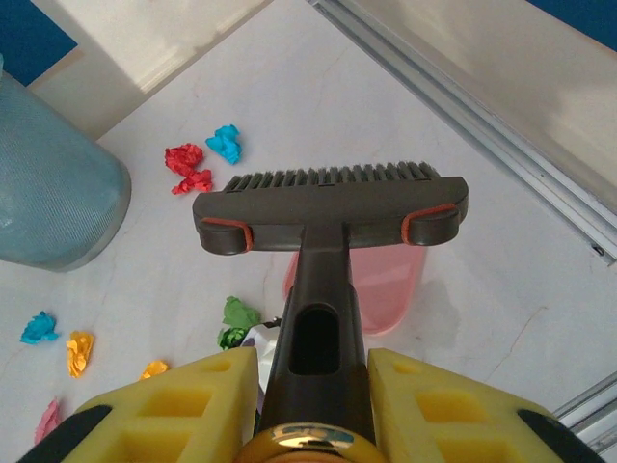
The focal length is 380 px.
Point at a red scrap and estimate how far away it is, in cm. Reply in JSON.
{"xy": [183, 158], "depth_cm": 55.5}
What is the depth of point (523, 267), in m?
0.370
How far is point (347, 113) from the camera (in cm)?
51.2
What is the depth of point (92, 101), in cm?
65.3
